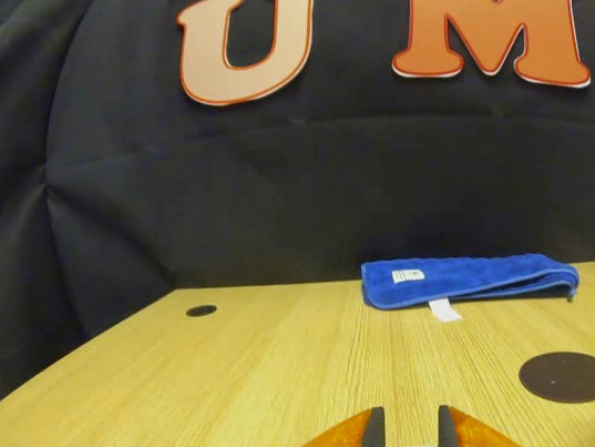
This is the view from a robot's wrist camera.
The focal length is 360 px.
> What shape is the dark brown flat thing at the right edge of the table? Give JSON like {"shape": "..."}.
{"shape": "round"}
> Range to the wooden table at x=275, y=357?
15.7 inches
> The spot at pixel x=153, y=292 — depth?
29.4 inches
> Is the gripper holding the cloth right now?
No, the gripper isn't holding the cloth.
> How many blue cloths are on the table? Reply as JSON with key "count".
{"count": 1}
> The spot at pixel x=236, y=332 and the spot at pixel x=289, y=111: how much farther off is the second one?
4.9 inches
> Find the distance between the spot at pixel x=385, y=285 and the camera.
22.1 inches
